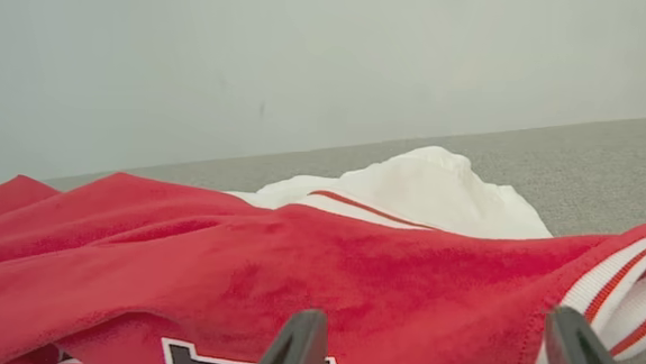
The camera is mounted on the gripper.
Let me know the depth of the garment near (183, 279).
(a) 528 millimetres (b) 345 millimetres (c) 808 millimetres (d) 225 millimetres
d
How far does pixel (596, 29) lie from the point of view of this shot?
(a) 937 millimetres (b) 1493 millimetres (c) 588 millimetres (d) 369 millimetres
c
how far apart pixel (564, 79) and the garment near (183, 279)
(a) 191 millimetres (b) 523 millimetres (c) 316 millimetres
b
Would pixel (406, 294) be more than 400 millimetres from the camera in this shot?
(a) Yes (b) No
b
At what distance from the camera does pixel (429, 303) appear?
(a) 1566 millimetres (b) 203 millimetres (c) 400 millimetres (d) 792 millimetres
b
